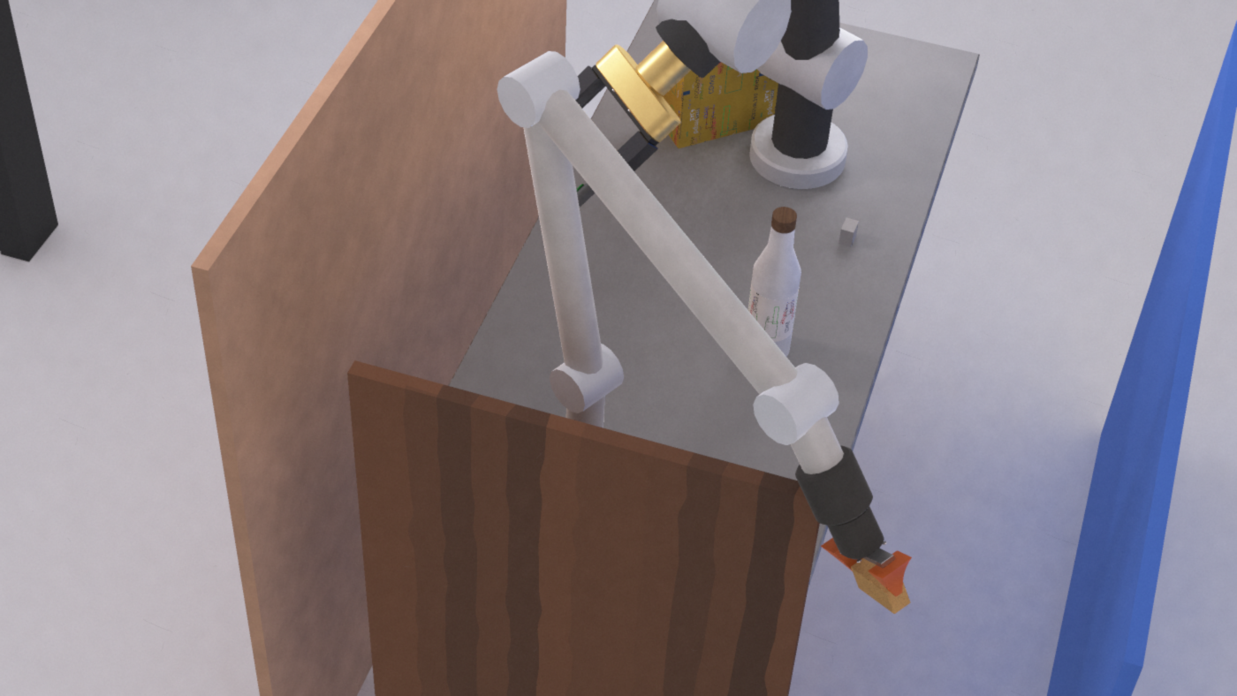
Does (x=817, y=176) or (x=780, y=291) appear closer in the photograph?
(x=780, y=291)

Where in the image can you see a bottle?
(777, 281)

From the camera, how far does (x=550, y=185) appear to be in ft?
6.830

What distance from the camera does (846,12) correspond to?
433.4cm

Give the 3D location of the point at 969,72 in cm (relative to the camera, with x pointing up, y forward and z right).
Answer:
(41.7, 297.4, 53.2)

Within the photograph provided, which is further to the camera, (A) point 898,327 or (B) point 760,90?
(A) point 898,327

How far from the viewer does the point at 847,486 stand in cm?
196.5

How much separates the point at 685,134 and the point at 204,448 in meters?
1.102

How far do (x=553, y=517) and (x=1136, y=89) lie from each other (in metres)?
2.437

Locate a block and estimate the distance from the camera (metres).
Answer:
(848, 232), 2.677 metres

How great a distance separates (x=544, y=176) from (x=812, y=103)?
0.725m

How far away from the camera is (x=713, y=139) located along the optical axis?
111.76 inches

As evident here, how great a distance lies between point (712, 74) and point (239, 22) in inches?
70.01

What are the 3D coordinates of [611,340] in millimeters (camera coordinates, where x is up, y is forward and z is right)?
(10, 2551, -9)

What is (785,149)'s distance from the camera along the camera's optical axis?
2763 mm

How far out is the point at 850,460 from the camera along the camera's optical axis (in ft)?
6.454

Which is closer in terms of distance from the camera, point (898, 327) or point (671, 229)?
point (671, 229)

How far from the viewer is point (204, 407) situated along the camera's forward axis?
3.451 meters

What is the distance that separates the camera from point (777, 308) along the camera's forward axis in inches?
96.94
